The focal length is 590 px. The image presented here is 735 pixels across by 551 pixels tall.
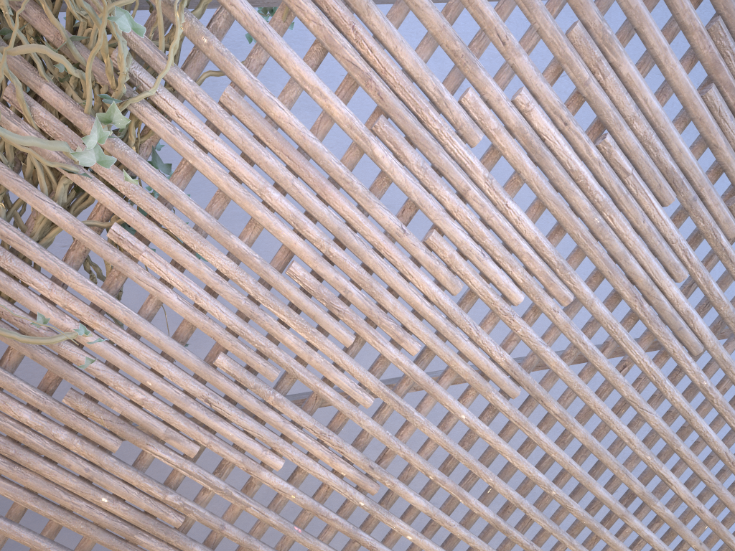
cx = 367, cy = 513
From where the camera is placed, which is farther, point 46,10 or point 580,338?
point 580,338

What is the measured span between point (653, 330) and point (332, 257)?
2.75 ft

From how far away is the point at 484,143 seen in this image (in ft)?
7.76

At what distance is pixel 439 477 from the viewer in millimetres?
1468

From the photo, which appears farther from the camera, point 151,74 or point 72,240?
point 72,240

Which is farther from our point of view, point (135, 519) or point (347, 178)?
point (135, 519)

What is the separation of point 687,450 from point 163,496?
4.60 ft

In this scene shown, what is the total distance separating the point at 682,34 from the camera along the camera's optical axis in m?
2.33

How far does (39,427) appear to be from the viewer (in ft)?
3.86

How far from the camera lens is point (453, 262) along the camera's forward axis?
1.28 metres

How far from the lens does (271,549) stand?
4.69 feet

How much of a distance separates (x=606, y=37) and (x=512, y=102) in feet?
0.73

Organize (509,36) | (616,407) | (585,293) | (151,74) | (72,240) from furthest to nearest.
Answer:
(72,240) > (616,407) > (585,293) > (509,36) > (151,74)

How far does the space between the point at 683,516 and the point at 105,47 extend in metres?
1.83

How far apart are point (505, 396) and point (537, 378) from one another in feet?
4.67

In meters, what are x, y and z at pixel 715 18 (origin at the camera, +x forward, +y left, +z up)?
(1.25, -0.73, 1.04)

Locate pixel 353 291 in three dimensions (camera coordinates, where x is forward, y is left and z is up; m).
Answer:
(1.24, 0.03, 0.47)

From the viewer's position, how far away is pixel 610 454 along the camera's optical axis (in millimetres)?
1592

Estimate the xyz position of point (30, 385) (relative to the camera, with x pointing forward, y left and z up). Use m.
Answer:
(1.16, 0.66, 0.25)

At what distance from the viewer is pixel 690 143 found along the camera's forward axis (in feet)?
8.19

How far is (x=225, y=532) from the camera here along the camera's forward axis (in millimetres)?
1371

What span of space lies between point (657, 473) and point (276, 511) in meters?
1.07

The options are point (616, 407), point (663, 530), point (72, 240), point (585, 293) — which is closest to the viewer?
point (585, 293)
